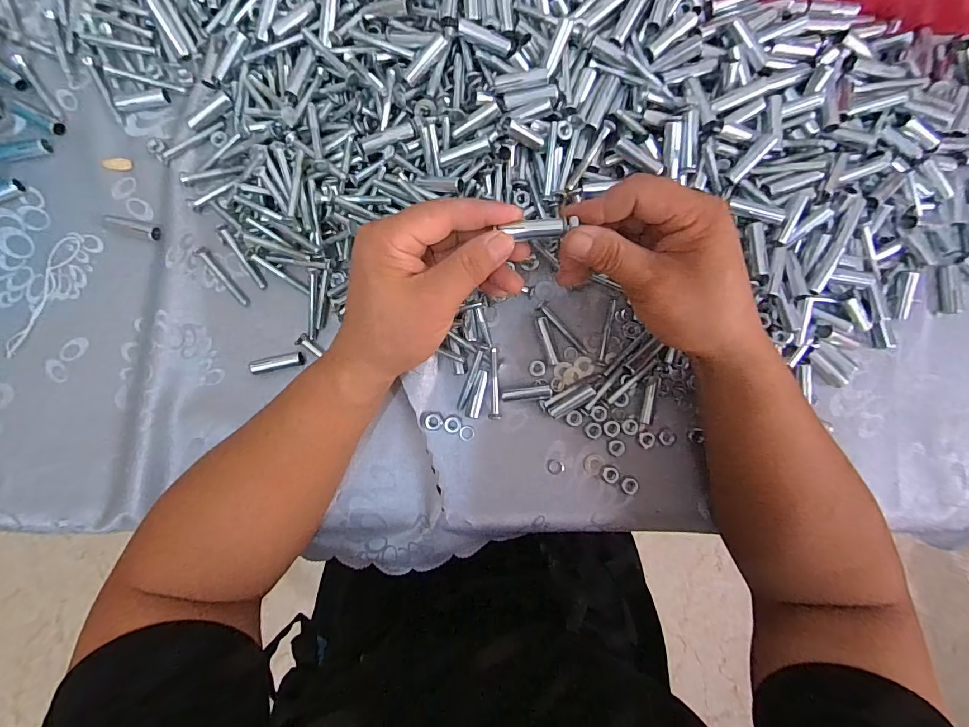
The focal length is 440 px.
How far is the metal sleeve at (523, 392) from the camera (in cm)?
35.0
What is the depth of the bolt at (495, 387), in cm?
34.8
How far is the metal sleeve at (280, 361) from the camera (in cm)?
34.9
